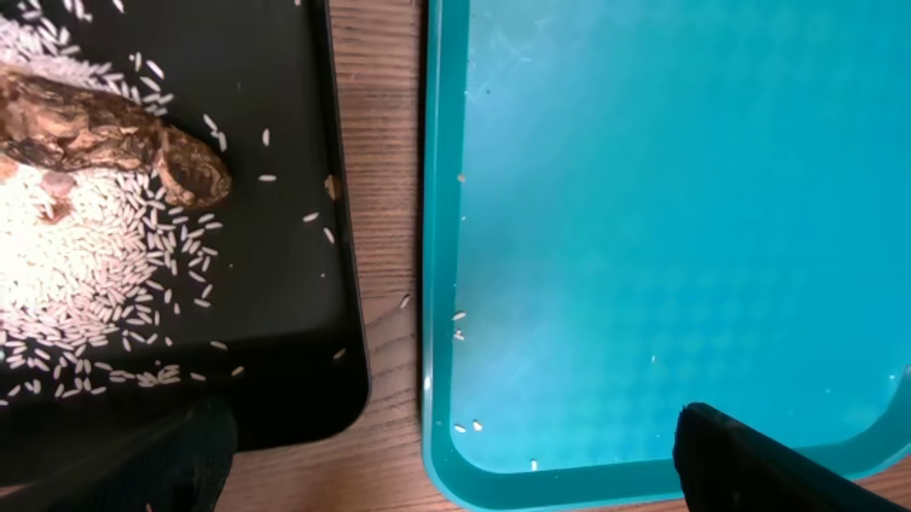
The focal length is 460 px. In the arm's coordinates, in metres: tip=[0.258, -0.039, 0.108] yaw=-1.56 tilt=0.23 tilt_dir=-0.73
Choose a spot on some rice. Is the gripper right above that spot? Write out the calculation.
Rice: at (86, 270)
Where the gripper would land: (414, 259)
Error right in the picture ≈ -0.129 m
Error up in the picture ≈ 0.002 m
Picture right, in the arm's axes = (cos(yaw), sin(yaw)) = (cos(-1.56), sin(-1.56)) = (0.011, -1.000)
Picture up, in the arm's axes = (-sin(yaw), cos(yaw)) = (1.000, 0.011)
Move = error right × picture right + error up × picture up = -0.129 × (0.011, -1.000) + 0.002 × (1.000, 0.011) = (0.001, 0.129) m
Goal = tip + move = (0.258, -0.039) + (0.001, 0.129) = (0.259, 0.090) m
Length of the move = √(0.001² + 0.129²) = 0.129 m
Lined up (within 0.02 m)? 0.129 ≥ 0.02, so no
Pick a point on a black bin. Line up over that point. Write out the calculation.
Black bin: at (285, 214)
Where the gripper would land: (414, 259)
Error right in the picture ≈ -0.052 m
Error up in the picture ≈ 0.023 m
Picture right, in the arm's axes = (cos(yaw), sin(yaw)) = (cos(-1.56), sin(-1.56)) = (0.011, -1.000)
Picture up, in the arm's axes = (-sin(yaw), cos(yaw)) = (1.000, 0.011)
Move = error right × picture right + error up × picture up = -0.052 × (0.011, -1.000) + 0.023 × (1.000, 0.011) = (0.022, 0.052) m
Goal = tip + move = (0.258, -0.039) + (0.022, 0.052) = (0.280, 0.013) m
Length of the move = √(0.022² + 0.052²) = 0.056 m
Lined up already (within 0.02 m)? 0.056 ≥ 0.02, so no
